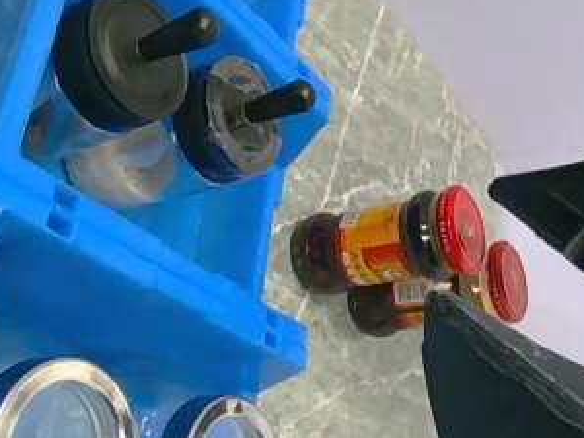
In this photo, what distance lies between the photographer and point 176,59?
1.134 feet

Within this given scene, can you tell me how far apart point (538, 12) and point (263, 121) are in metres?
0.57

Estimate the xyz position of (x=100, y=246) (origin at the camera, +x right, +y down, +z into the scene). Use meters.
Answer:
(-0.075, 0.011, 0.291)

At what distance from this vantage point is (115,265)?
0.30 m

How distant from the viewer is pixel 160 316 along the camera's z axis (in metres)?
0.34

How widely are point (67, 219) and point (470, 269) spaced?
0.34m

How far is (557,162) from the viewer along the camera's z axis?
3.596 ft

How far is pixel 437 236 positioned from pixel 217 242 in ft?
0.50

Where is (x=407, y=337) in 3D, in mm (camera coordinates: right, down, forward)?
(111, 115, 750)

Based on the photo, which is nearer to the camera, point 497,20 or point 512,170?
point 497,20

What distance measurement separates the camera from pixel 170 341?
36.8 centimetres

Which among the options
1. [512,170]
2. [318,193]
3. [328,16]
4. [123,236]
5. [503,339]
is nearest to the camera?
[503,339]

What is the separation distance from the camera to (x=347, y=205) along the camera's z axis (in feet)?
2.29

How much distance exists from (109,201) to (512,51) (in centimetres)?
63.2

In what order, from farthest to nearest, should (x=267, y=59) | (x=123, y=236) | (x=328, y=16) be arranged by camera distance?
(x=328, y=16) → (x=267, y=59) → (x=123, y=236)

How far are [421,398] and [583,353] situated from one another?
309 millimetres

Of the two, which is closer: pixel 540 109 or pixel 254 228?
pixel 254 228

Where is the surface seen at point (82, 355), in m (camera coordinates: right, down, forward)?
(-0.111, 0.072, 0.397)

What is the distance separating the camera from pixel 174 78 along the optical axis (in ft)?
1.12

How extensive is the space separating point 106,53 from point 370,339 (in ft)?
1.45

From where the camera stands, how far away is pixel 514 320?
60.9 cm

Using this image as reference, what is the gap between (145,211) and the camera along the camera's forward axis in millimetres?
473

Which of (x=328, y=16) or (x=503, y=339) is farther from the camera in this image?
(x=328, y=16)
